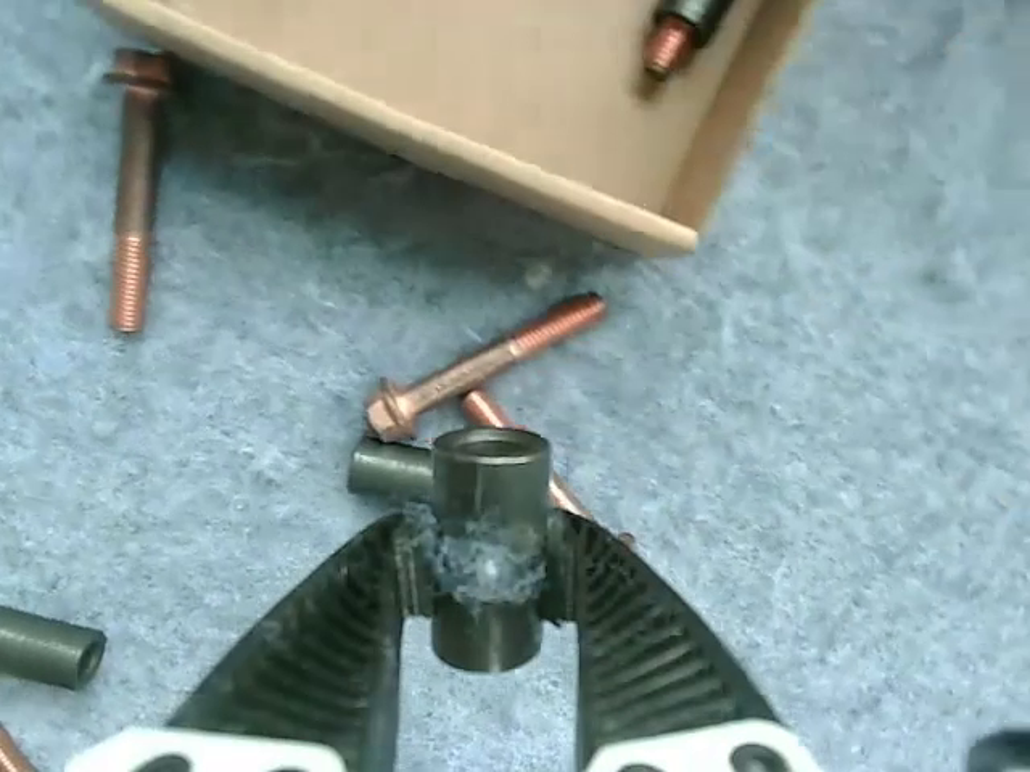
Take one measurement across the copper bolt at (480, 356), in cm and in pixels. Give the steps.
Real size ≈ 7.3 cm
Opposite edges: (369, 425), (586, 292)
Size in pixels = sqrt((586 - 369)^2 + (425 - 292)^2) = 255 px
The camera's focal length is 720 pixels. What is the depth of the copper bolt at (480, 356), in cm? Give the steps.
Distance from the camera = focal length * real size / size in pixels = 720 * 7.3 / 255 = 20.6 cm
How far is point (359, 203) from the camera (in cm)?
20.9
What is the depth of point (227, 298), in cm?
21.2
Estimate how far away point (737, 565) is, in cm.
23.0
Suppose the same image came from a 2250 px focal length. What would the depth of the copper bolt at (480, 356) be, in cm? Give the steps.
Distance from the camera = focal length * real size / size in pixels = 2250 * 7.3 / 255 = 64.4 cm
